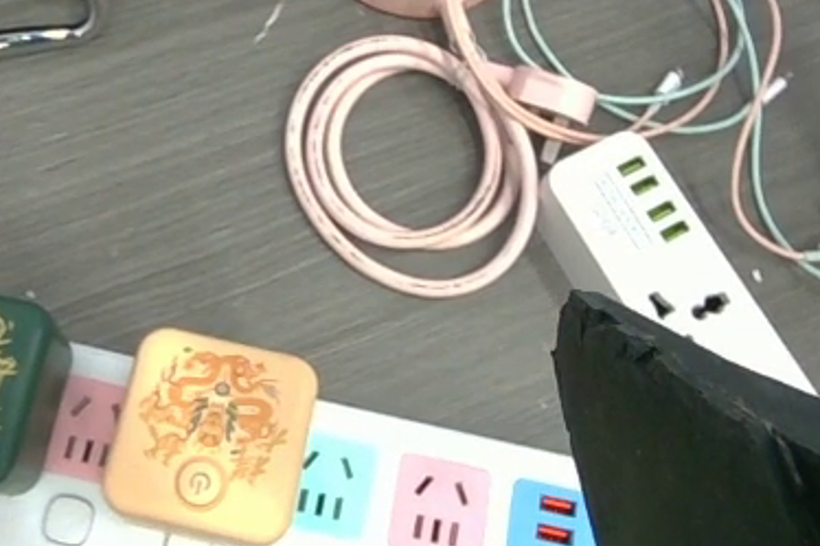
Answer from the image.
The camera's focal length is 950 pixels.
Pushing it away from the image centre, which direction does the dark green cube at (29, 349) go: right or left? Answer: Left
Seen by the camera, which item is not farther right, the gold Delixi cube socket at (205, 470) or the dark green cube at (29, 349)? Answer: The dark green cube
If you covered the half of the photo that doesn't show the gold Delixi cube socket at (205, 470), which half would stay visible, right or left? Answer: Left
